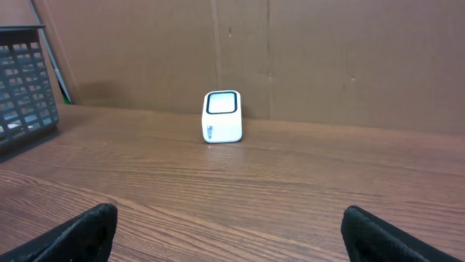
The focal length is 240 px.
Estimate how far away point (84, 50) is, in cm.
82.1
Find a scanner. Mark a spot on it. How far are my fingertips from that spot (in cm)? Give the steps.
Where the fingertips would meet: pixel (230, 216), depth ≈ 9.5 cm
Scanner: pixel (223, 117), depth ≈ 52.5 cm
Forward = object depth - fingertip depth = 52.5 - 9.5 = 43.0 cm
Right of the fingertips ≈ -1.6 cm
Down from the fingertips ≈ -6.3 cm
Distance = √(forward² + right² + down²) = √(43.0² + (-1.6)² + (-6.3)²) = 43.5 cm
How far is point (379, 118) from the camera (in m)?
0.54
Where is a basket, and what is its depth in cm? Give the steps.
Location: (25, 81)
Opposite edges: (29, 25), (29, 140)
Span in the image = 140 - 25 = 115 px
True span ≈ 27.2 cm
Depth = focal length · true span / span in the image = 240 · 27.2 / 115 = 56.8 cm
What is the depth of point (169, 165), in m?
0.47
